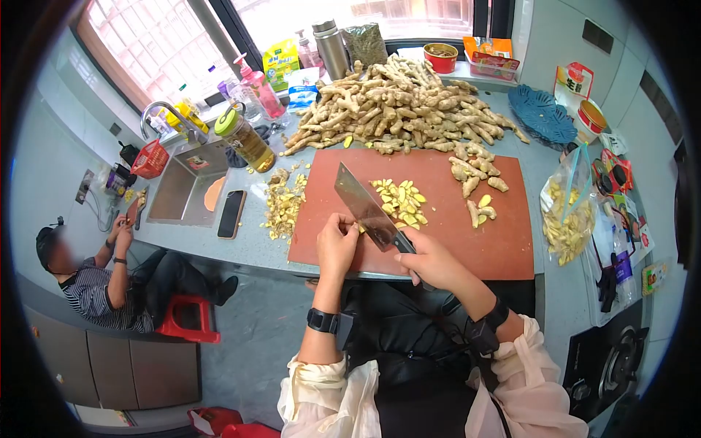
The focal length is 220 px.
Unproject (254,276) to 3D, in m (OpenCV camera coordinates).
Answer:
(-0.657, 0.422, 1.370)

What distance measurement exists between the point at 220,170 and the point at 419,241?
1.065 metres

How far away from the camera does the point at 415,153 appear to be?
517 mm

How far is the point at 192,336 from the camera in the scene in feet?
3.594

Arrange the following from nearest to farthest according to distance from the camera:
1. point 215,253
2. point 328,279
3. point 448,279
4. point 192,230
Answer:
point 448,279 → point 328,279 → point 215,253 → point 192,230

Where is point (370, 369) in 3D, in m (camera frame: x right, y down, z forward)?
(0.036, 0.295, 0.350)

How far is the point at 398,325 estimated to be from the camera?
472 mm

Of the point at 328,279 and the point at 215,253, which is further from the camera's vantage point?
the point at 215,253

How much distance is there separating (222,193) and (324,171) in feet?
1.170

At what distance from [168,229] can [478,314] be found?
99.8 centimetres

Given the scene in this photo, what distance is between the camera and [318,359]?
1.050ft

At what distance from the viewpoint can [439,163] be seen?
48.5 cm

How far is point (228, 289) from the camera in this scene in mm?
1348

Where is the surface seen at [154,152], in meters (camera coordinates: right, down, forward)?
(-1.019, -0.318, 0.781)

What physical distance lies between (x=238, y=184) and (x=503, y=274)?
2.409ft

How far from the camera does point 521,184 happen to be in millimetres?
410

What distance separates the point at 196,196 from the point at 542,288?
4.683 ft

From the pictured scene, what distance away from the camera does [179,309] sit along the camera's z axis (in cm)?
130.8

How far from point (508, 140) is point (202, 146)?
3.891 ft

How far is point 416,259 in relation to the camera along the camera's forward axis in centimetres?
31.7

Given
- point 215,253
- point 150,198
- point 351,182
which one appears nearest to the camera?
point 351,182

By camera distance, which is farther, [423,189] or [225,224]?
[225,224]

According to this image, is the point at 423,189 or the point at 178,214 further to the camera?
the point at 178,214
